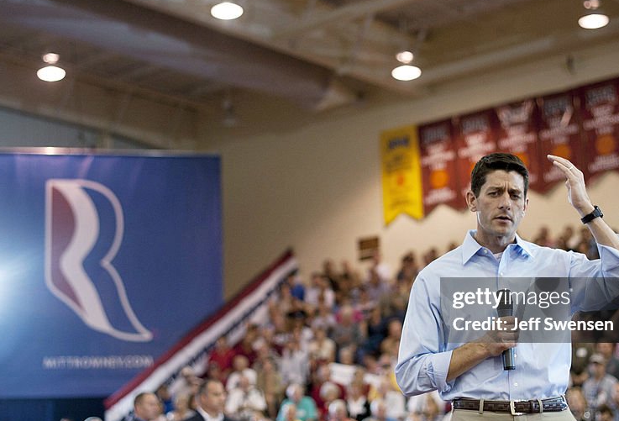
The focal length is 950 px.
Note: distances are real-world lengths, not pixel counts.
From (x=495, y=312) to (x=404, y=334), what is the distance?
0.30 metres

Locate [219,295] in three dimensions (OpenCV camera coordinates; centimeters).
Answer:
(-128, 121, 1361)

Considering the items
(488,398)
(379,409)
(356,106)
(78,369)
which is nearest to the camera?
(488,398)

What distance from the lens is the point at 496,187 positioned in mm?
2938

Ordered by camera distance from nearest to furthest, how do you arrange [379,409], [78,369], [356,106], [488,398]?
[488,398] < [379,409] < [78,369] < [356,106]

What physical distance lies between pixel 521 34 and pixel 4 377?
8608 mm

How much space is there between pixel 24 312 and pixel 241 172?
6.83 m

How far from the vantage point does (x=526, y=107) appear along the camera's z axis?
14.2 metres

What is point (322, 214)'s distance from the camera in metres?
16.7

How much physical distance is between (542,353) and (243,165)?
50.2 feet

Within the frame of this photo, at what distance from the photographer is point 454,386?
289cm

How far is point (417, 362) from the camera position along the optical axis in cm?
292

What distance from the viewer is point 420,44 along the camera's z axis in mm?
15047

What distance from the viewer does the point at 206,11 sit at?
11.9m

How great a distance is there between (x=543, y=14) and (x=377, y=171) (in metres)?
3.88

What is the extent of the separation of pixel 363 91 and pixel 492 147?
9.24ft

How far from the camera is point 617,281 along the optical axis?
9.49 feet

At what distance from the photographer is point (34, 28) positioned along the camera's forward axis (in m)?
10.7

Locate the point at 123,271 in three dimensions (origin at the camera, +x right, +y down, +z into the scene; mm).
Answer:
(-2504, 814, 12918)

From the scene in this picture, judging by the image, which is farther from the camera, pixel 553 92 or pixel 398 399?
pixel 553 92

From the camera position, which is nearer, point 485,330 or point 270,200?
point 485,330

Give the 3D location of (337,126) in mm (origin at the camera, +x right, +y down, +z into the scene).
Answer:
(489, -1477, 16703)

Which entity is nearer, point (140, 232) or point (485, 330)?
point (485, 330)
